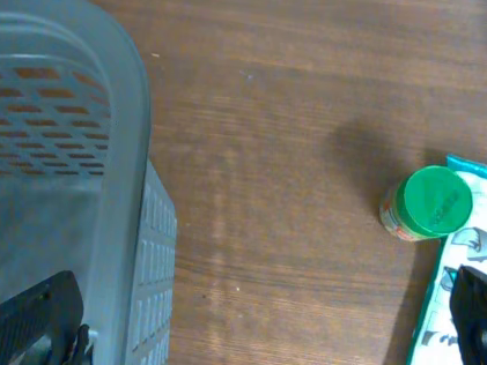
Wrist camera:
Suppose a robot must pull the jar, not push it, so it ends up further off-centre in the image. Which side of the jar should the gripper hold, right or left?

Right

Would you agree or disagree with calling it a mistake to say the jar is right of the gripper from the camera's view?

Disagree

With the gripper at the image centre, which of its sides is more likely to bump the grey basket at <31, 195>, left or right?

Left

